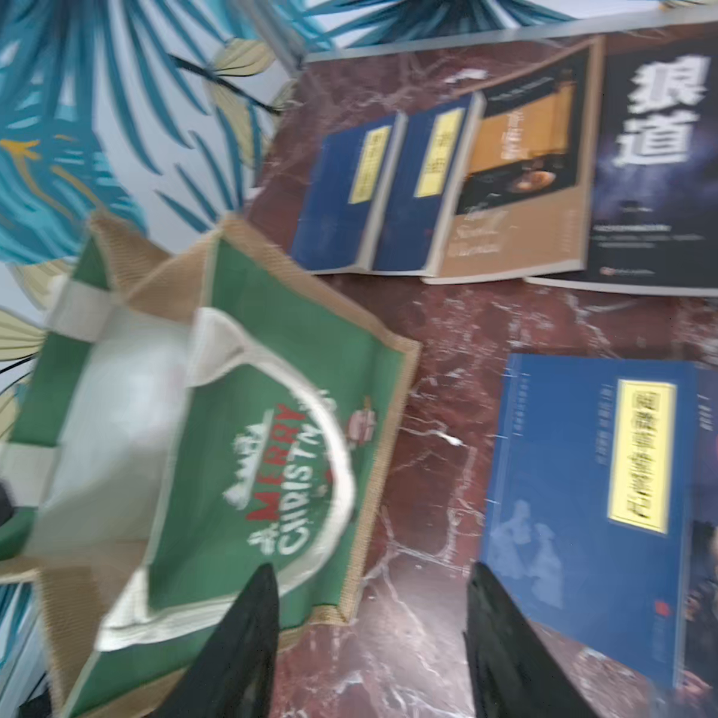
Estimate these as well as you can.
Depth-wise, along the approach, the cover at x=583, y=542 lies in front of the fingers by 14.0cm.
In camera coordinates, the canvas bag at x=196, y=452 has a depth of 21.3cm.
The arm's lateral step to align the jaws with the cover at x=583, y=542 is 15.2cm right.
Centering the tool tip on the canvas bag calls for a sideways translation of 9.2cm left.
